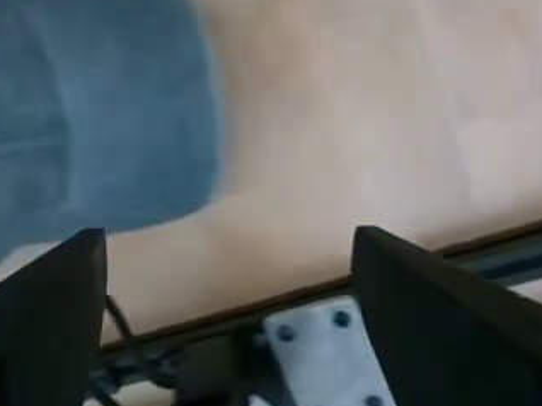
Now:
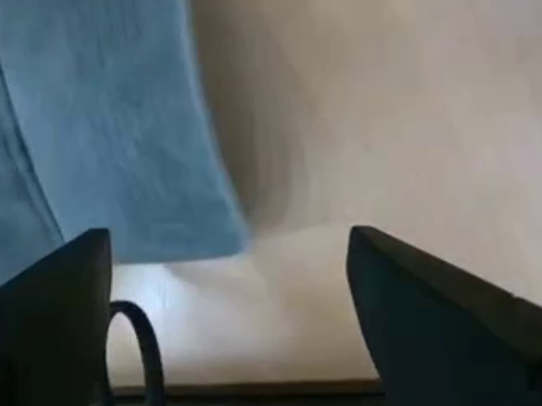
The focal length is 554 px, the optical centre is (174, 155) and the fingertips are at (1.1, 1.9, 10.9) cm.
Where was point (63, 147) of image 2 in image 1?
[105, 129]
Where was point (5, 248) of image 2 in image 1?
[36, 208]
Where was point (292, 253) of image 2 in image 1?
[226, 211]
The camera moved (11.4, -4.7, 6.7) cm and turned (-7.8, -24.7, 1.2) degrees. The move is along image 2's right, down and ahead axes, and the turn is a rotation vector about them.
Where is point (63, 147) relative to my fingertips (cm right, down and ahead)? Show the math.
Match in image 1: (105, 129)
Lens distortion: small
Without the rotation = (105, 129) rotated by (7.8, 24.7, -1.2) degrees = (350, 47)
Disparity in x = 350 - 63 = 287 px
Pixels from centre = 350 - 174 = 176 px
Depth = (focal length × move right - pixels from centre × move ahead) / disparity = (554 × 11.4 - 176 × 6.7) / 287 = (6315.6 - 1179.2) / 287 = 5136.4 / 287 = 17.9 cm
Right of the camera = (x - centre x) × depth / focal length = (63 - 174) × 17.9 / 554 = -3.6 cm
Down from the camera = (y - centre y) × depth / focal length = (147 - 155) × 17.9 / 554 = -0.3 cm
From the fingertips = (right, down, depth) - fingertips = (-3.6, -0.3, 17.9) - (1.1, 1.9, 10.9) = (-4.7, -2.2, 7.0) cm
Between the fingers? no
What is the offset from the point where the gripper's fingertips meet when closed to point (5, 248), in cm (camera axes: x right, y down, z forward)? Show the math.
Match in image 1: (36, 208)
Lens distortion: small
Without the rotation = (36, 208) rotated by (7.8, 24.7, -1.2) degrees = (280, 131)
Disparity in x = 280 - 5 = 275 px
Pixels from centre = 280 - 174 = 106 px
Depth = (focal length × move right - pixels from centre × move ahead) / disparity = (554 × 11.4 - 106 × 6.7) / 275 = (6315.6 - 710.2) / 275 = 5605.4 / 275 = 20.4 cm
Right of the camera = (x - centre x) × depth / focal length = (5 - 174) × 20.4 / 554 = -6.2 cm
Down from the camera = (y - centre y) × depth / focal length = (248 - 155) × 20.4 / 554 = 3.4 cm
From the fingertips = (right, down, depth) - fingertips = (-6.2, 3.4, 20.4) - (1.1, 1.9, 10.9) = (-7.3, 1.5, 9.5) cm
Between the fingers? no
